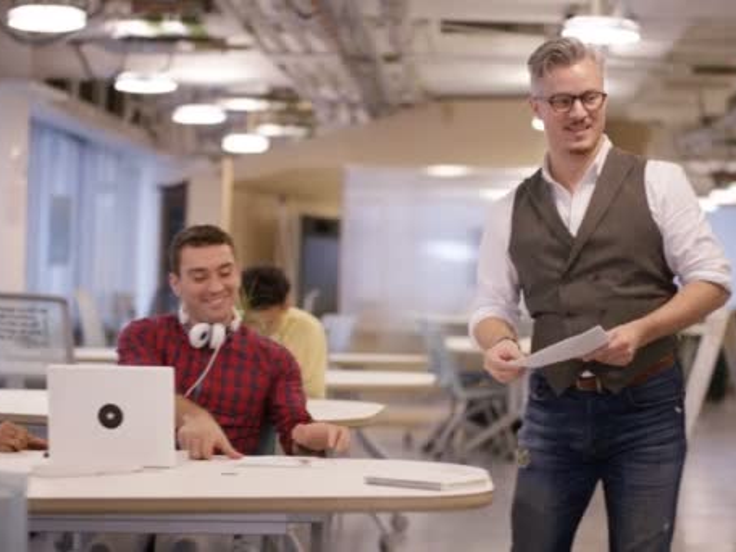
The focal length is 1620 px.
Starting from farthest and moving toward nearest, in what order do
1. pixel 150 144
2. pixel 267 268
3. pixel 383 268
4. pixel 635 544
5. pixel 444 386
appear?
1. pixel 150 144
2. pixel 383 268
3. pixel 444 386
4. pixel 267 268
5. pixel 635 544

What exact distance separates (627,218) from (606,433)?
43 centimetres

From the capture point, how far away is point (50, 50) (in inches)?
599

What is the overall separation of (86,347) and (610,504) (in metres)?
7.38

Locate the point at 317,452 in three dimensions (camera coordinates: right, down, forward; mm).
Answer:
(-131, 455, 4162)

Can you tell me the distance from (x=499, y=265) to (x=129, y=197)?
20.3 metres

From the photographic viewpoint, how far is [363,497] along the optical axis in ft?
10.3

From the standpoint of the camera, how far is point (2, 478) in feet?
8.00

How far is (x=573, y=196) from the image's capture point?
10.9 ft

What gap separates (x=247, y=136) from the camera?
13.1m

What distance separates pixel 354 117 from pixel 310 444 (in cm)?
1505

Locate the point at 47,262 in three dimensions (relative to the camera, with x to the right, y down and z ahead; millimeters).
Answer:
(-3887, -167, 19730)

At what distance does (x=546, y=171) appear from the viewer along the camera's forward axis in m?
3.38

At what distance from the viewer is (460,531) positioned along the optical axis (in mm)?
8006

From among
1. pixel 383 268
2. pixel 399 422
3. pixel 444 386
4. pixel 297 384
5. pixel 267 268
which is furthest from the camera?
pixel 383 268

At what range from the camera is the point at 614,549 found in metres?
3.33

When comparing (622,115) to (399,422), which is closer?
(399,422)

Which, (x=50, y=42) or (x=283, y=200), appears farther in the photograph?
(x=283, y=200)

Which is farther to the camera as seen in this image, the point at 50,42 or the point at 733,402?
the point at 733,402

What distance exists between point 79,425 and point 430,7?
32.1ft

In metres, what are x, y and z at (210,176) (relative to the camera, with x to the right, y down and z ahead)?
(-1.81, -1.15, 18.70)

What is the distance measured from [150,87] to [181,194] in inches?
331

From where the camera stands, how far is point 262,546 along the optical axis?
13.6 ft
